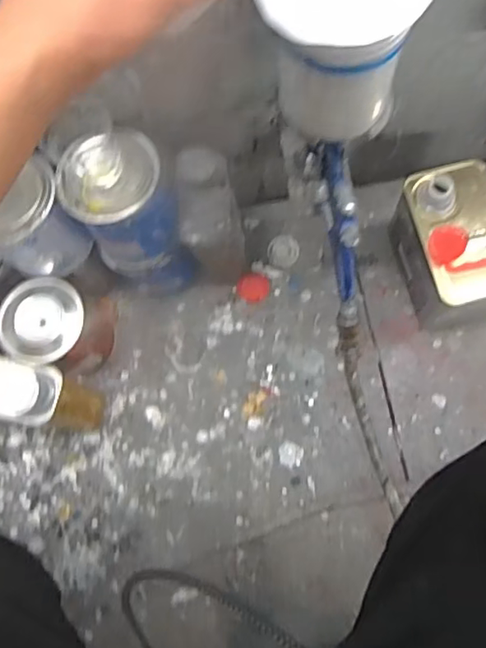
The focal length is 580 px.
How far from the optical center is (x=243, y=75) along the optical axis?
576mm

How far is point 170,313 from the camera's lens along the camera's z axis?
2.778 feet

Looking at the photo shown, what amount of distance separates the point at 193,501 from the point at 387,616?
39.0 centimetres

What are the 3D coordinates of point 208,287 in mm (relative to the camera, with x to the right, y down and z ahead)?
(-48, -55, 846)

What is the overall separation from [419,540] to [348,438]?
352 millimetres

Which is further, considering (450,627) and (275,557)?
(275,557)

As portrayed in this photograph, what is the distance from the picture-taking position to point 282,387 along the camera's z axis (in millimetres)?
820

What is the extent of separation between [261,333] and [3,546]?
1.382ft

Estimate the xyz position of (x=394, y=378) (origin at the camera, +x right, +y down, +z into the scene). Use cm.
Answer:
(21.0, 7.4, 80.8)

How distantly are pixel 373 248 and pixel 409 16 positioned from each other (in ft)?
1.737

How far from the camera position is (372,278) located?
2.750ft

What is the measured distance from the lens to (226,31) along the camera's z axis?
1.716ft

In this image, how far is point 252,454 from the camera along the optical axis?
0.802m

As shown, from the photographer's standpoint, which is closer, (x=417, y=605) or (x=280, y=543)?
(x=417, y=605)

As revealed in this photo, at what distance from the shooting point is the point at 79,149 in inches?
23.66

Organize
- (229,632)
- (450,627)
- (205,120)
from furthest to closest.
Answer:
(229,632)
(205,120)
(450,627)

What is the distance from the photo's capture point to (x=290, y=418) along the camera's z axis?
811 millimetres

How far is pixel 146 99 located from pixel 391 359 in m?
0.475

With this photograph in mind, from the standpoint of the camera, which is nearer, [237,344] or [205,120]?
[205,120]

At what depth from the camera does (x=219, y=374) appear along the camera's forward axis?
825 millimetres

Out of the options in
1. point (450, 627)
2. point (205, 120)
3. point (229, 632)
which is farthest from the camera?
point (229, 632)

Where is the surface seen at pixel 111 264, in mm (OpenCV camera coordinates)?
(-163, -76, 738)

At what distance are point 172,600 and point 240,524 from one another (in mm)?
118
